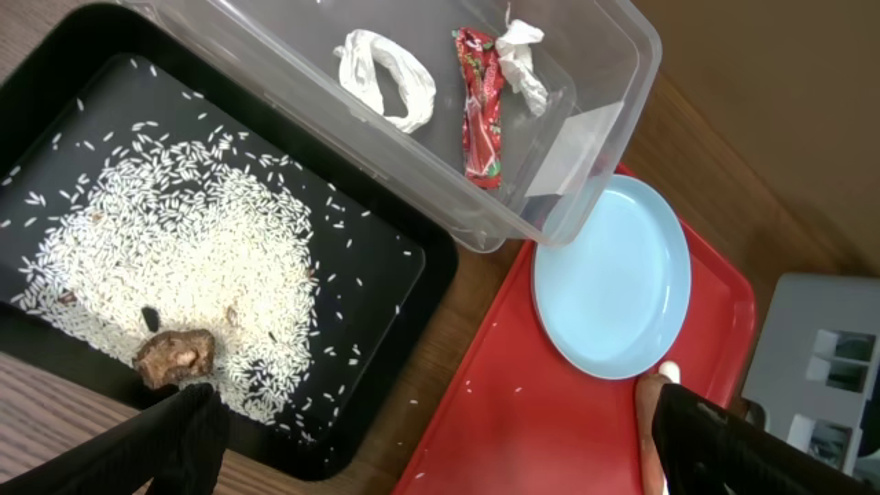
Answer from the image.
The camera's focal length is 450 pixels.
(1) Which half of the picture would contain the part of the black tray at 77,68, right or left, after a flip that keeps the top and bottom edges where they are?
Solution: Right
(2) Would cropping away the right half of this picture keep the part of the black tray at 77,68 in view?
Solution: Yes
